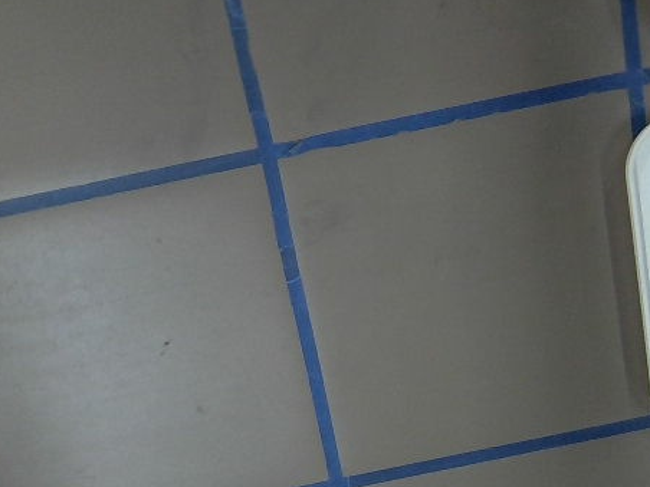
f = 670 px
Along the camera's viewing axis, the spot at [495, 88] is 424mm out.
The picture puts the spot at [3, 283] at a depth of 442mm.
Along the camera's viewing axis, the spot at [649, 30] is 419mm out.
In this image, the depth of the spot at [121, 243] is roughly 438mm.
